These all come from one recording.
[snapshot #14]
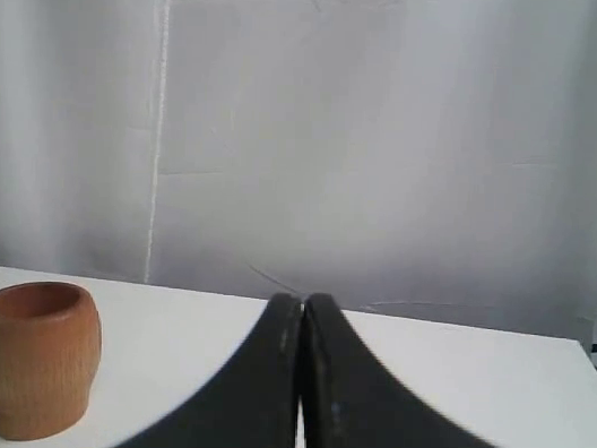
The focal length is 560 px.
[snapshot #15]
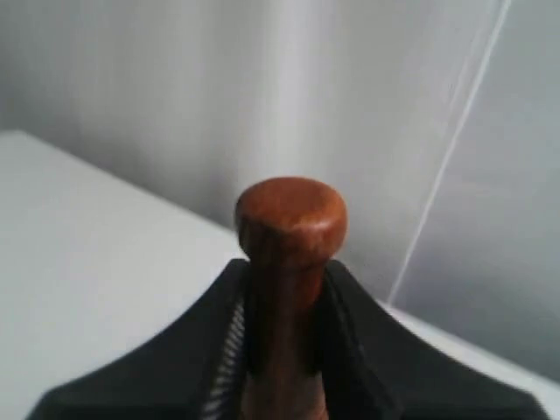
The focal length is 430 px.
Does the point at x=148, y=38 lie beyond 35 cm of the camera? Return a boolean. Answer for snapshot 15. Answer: true
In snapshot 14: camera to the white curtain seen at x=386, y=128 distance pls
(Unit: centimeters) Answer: roughly 78.4 cm
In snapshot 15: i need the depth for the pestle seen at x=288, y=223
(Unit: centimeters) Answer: roughly 9.2 cm
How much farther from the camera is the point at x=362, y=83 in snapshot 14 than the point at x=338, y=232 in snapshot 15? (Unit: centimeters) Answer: 67.6 cm
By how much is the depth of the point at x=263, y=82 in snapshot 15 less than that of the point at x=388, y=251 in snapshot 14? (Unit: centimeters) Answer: 26.6 cm
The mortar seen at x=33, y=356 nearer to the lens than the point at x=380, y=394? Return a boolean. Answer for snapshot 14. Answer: false
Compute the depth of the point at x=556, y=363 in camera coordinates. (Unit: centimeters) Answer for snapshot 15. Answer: roughly 47.8 cm
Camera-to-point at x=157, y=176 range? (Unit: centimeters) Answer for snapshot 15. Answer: roughly 75.1 cm
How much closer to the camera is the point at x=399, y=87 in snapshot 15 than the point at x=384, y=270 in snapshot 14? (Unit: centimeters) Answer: 36.5 cm
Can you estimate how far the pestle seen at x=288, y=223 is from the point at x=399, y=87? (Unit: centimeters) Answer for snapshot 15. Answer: roughly 42.1 cm
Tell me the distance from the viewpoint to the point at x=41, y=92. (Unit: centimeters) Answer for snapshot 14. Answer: roughly 82.1 cm
